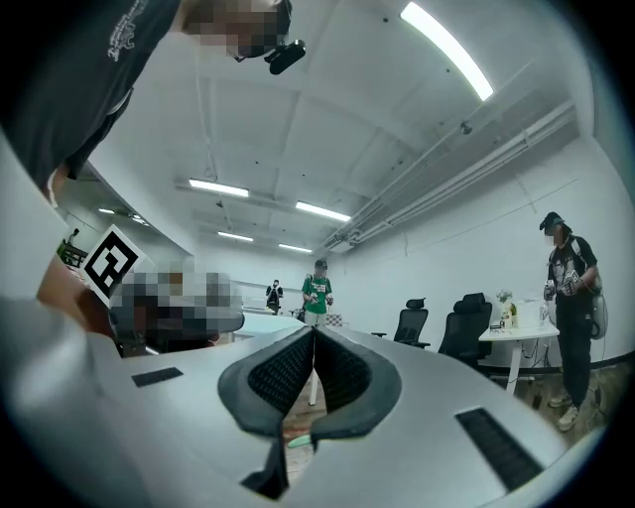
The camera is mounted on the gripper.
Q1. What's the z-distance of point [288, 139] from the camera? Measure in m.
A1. The depth is 2.168 m.

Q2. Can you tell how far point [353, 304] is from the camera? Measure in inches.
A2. 163.8 in, roughly.

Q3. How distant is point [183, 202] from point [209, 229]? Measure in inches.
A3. I'd say 60.7 in.

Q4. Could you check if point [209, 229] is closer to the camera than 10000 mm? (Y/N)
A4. Y

